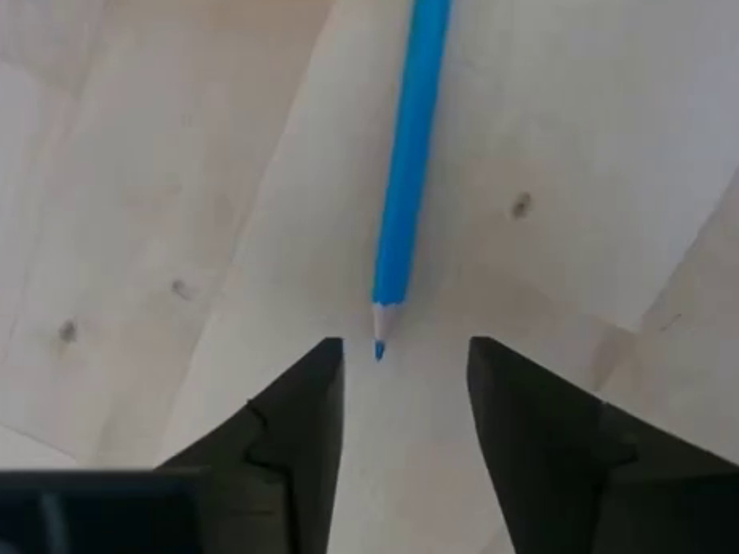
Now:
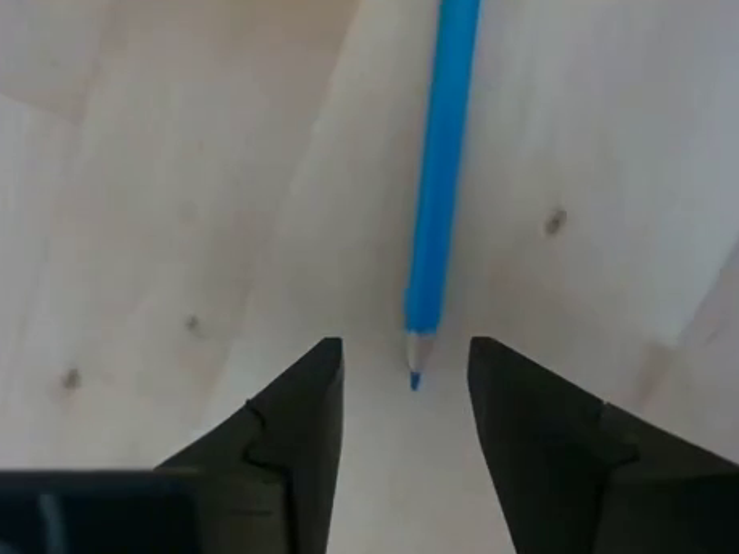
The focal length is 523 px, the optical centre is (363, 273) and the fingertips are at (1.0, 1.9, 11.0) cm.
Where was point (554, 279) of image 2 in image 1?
[518, 262]
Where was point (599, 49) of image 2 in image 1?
[568, 46]
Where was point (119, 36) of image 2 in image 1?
[116, 22]
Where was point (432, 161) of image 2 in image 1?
[402, 147]
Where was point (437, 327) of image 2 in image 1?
[402, 302]
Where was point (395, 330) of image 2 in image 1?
[363, 303]
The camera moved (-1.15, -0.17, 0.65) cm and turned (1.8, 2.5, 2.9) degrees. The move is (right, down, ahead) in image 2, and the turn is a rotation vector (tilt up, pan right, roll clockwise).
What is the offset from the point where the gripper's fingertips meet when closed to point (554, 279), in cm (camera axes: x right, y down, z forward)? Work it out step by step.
Match in image 1: (518, 262)
Lens distortion: small
With the camera's turn undone = (518, 262) rotated by (-1.8, -2.5, -2.9) degrees = (493, 271)
Parallax in x = 493 - 554 = -61 px
Pixels from centre = 493 - 363 = 130 px
Depth = (focal length * move right - pixels from centre * move ahead) / parallax = (523 * (-1.15) - 130 * 0.65) / (-61) = (-601.45 - 84.5) / (-61) = -685.95 / (-61) = 11.2 cm
Right of the camera = (x - centre x) * depth / focal length = (554 - 363) * 11.2 / 523 = 4.1 cm
Down from the camera = (y - centre y) * depth / focal length = (279 - 273) * 11.2 / 523 = 0.1 cm
From the fingertips = (right, down, depth) - fingertips = (4.1, 0.1, 11.2) - (1.0, 1.9, 11.0) = (3.1, -1.8, 0.2) cm
Between the fingers? maybe
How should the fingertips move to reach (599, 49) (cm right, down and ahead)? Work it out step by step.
Match in image 1: (568, 46)
Lens distortion: small
With the camera's turn undone = (568, 46) rotated by (-1.8, -2.5, -2.9) degrees = (529, 59)
Parallax in x = 529 - 599 = -70 px
Pixels from centre = 529 - 363 = 166 px
Depth = (focal length * move right - pixels from centre * move ahead) / parallax = (523 * (-1.15) - 166 * 0.65) / (-70) = (-601.45 - 107.9) / (-70) = -709.35 / (-70) = 10.1 cm
Right of the camera = (x - centre x) * depth / focal length = (599 - 363) * 10.1 / 523 = 4.6 cm
Down from the camera = (y - centre y) * depth / focal length = (49 - 273) * 10.1 / 523 = -4.3 cm
From the fingertips = (right, down, depth) - fingertips = (4.6, -4.3, 10.1) - (1.0, 1.9, 11.0) = (3.6, -6.2, -0.9) cm
Between the fingers? no
